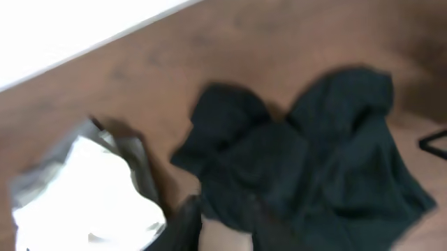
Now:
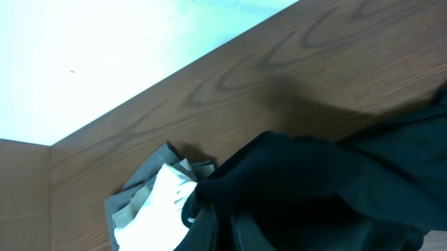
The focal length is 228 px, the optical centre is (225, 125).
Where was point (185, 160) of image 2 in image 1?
[108, 133]
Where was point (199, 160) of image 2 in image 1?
[125, 135]
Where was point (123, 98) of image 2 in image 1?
[37, 63]
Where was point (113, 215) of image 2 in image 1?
[16, 195]
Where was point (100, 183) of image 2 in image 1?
[1, 160]
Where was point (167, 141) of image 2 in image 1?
[91, 115]
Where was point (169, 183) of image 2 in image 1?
[85, 155]
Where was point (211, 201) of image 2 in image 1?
on the gripper
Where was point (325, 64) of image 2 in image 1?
[255, 47]
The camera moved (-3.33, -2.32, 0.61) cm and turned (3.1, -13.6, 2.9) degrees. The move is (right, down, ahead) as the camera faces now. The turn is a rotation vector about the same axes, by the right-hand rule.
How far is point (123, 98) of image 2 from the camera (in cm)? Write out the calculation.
Same point in image 1: (37, 63)
Lens distortion: small
Corrected for the turn = (37, 63) rotated by (-3.1, 13.6, -2.9) degrees = (114, 91)
Shift in x = 114 - 123 = -9 px, too small to triangulate
Depth ~ 63.5 cm
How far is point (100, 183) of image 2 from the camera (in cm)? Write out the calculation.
Same point in image 1: (1, 160)
Lens distortion: small
Corrected for the turn = (1, 160) rotated by (-3.1, 13.6, -2.9) degrees = (89, 174)
Shift in x = 89 - 100 = -11 px
Pixels from centre = 89 - 225 = -136 px
Depth = (focal length * move right - pixels from centre * move ahead) / shift = (228 * (-3.33) - (-136) * 0.61) / (-11) = (-759.24 - (-82.96)) / (-11) = -676.28 / (-11) = 61.5 cm
